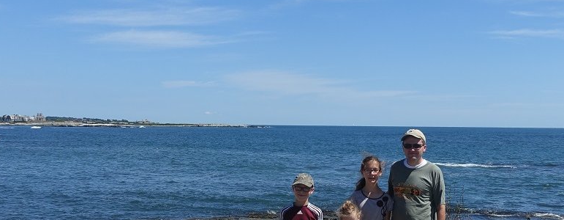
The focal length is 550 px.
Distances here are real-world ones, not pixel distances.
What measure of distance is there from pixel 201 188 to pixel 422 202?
83.7 feet

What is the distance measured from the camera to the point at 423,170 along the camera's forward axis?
5068 millimetres

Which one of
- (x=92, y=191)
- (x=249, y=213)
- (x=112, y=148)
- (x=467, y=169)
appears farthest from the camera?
(x=112, y=148)

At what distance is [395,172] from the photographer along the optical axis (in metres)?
5.22

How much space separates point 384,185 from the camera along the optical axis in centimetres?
640

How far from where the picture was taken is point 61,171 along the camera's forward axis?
38.7 meters

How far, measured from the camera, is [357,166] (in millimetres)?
44457

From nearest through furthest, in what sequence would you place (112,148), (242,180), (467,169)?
1. (242,180)
2. (467,169)
3. (112,148)

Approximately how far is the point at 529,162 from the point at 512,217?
31.7 metres

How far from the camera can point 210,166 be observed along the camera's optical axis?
4349 cm

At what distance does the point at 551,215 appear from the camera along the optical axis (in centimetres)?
2049

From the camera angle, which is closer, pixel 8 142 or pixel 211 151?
pixel 211 151

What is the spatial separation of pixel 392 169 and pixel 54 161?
155ft

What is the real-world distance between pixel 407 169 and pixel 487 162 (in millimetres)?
47932

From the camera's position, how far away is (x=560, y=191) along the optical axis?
28.0 metres

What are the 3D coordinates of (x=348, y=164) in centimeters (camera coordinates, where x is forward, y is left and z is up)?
(4705, -578, -472)

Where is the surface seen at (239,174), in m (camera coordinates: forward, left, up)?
(37.56, 2.78, -4.34)

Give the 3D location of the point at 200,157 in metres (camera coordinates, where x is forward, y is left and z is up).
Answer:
(54.90, 7.85, -4.66)

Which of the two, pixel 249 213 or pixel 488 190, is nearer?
pixel 249 213

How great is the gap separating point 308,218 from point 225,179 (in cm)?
2930

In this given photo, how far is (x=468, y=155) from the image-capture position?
60.5m

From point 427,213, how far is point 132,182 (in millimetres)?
29335

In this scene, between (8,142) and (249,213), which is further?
(8,142)
